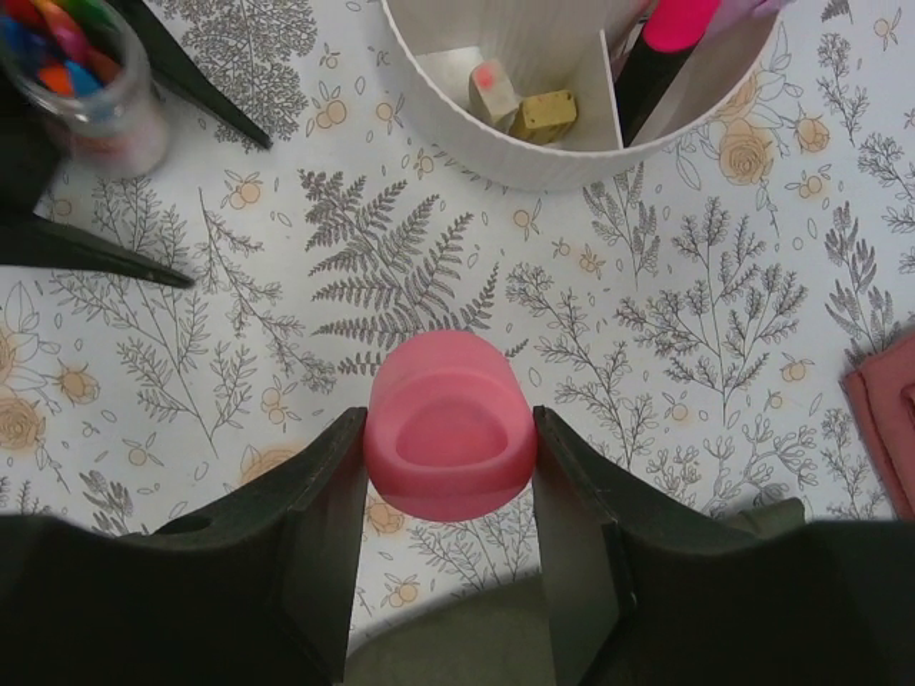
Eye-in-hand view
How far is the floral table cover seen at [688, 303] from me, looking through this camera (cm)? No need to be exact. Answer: Maybe 30 cm.
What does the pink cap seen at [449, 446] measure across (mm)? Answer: Close to 38 mm.
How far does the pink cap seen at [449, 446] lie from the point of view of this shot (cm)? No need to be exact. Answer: It's roughly 13 cm from the lens.
